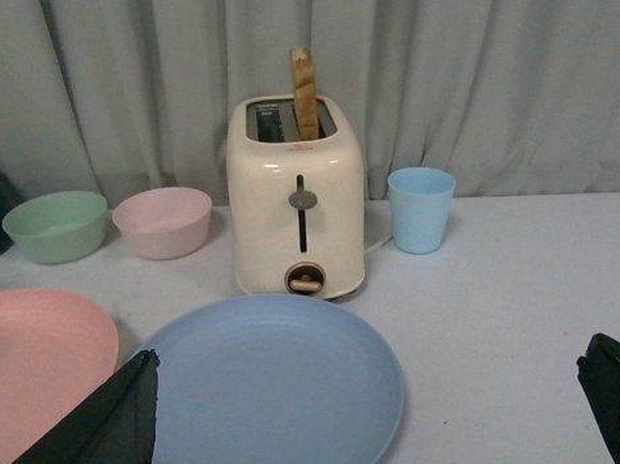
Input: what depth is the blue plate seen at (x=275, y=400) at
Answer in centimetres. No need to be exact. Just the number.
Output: 43
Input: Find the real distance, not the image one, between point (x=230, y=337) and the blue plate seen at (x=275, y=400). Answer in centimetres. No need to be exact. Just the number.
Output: 9
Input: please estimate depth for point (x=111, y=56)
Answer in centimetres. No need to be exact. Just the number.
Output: 61
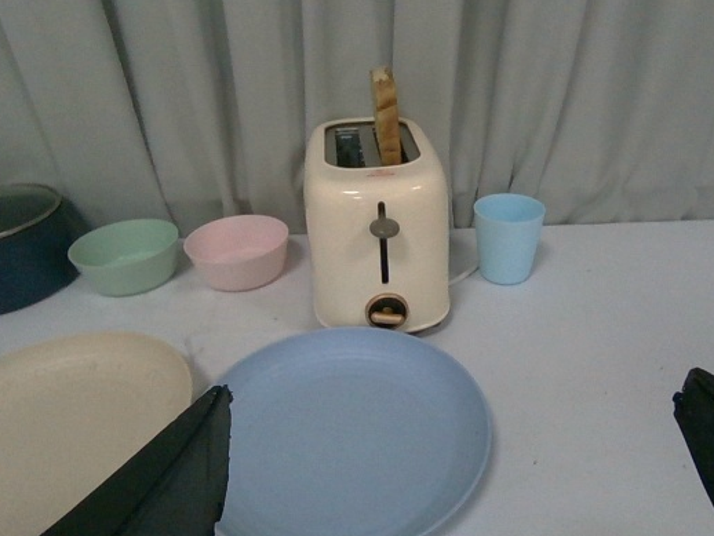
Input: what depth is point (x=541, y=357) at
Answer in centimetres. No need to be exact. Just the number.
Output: 50
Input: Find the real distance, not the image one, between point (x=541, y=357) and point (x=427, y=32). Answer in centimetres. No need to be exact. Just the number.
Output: 35
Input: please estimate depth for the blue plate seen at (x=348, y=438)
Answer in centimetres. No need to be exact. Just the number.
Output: 43
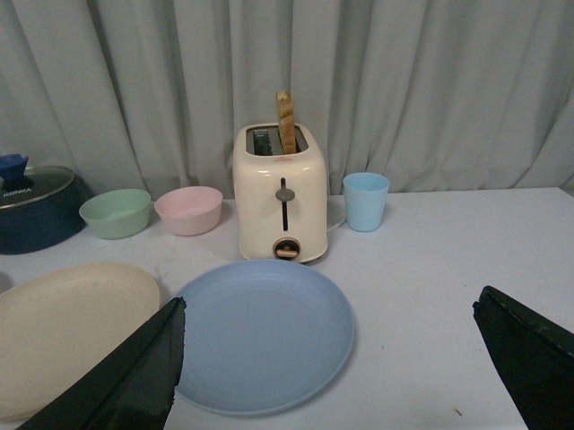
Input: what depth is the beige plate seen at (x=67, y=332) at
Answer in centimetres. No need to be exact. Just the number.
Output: 43
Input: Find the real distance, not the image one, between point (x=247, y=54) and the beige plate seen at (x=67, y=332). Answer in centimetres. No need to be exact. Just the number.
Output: 47
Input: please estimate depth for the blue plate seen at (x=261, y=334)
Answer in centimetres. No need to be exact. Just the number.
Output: 42
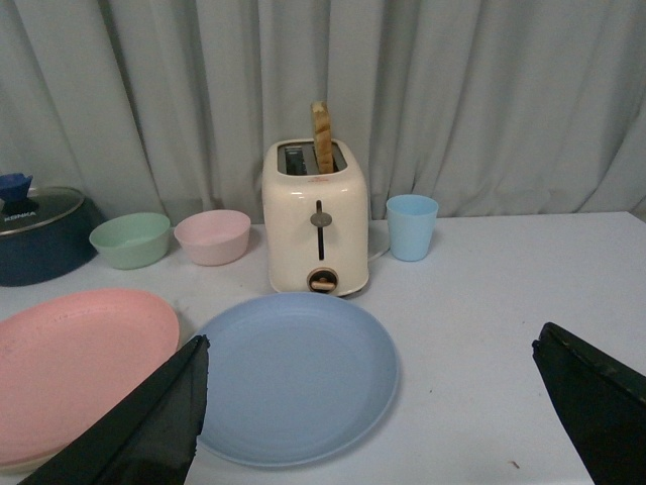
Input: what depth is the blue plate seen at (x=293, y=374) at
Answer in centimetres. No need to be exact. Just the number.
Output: 43
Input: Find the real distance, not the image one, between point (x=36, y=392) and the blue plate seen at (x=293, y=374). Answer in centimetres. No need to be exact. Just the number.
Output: 27
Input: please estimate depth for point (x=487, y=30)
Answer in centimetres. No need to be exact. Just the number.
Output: 56
